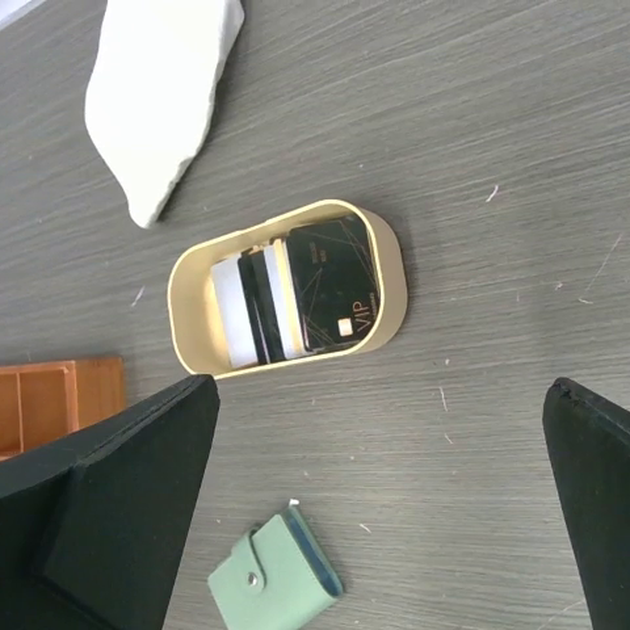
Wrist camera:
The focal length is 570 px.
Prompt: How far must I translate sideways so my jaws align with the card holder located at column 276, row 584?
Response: 7.9 cm left

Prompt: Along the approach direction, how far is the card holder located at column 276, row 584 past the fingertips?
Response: 3.8 cm

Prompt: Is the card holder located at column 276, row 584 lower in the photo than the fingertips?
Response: yes

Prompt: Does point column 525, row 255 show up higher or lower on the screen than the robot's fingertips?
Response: higher

